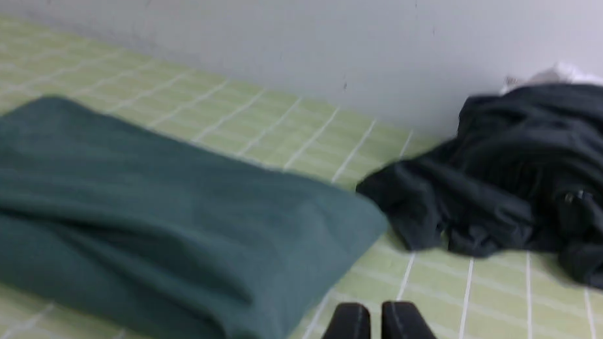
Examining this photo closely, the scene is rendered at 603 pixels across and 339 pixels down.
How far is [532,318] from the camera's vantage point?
41.7cm

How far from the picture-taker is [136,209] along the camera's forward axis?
1.156ft

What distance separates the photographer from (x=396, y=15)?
65.1 centimetres

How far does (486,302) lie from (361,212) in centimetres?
11.5

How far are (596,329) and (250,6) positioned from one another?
497mm

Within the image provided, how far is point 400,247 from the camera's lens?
474 mm

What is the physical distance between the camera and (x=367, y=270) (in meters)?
0.434

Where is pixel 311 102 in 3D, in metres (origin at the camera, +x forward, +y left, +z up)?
(0.715, -0.012, 0.081)

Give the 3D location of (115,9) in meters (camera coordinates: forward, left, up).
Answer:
(0.751, 0.222, 0.193)

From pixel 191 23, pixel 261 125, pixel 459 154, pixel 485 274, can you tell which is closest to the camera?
pixel 485 274

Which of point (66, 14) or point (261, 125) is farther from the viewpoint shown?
point (66, 14)

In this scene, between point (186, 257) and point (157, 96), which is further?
point (157, 96)

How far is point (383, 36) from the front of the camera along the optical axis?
2.188 ft

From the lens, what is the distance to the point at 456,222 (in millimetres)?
502

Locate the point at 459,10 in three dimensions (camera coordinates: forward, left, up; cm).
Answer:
(62.9, -17.0, 17.0)

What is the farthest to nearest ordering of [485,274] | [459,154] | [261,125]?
[261,125]
[459,154]
[485,274]

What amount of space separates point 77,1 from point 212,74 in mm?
188

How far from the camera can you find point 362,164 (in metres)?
0.587

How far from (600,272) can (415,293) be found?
0.170m

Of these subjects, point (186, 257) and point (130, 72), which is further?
point (130, 72)

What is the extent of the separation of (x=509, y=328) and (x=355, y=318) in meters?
0.338

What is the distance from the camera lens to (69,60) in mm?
684

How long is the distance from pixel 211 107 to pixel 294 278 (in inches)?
13.36
